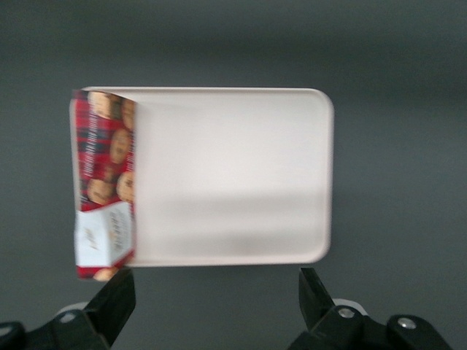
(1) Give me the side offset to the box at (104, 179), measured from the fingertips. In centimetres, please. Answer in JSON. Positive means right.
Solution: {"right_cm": -16}
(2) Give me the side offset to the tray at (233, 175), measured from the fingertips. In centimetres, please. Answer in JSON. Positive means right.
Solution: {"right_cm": 1}
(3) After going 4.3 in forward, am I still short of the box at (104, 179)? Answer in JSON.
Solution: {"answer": true}
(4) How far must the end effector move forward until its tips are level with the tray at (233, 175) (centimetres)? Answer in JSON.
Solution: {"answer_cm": 27}
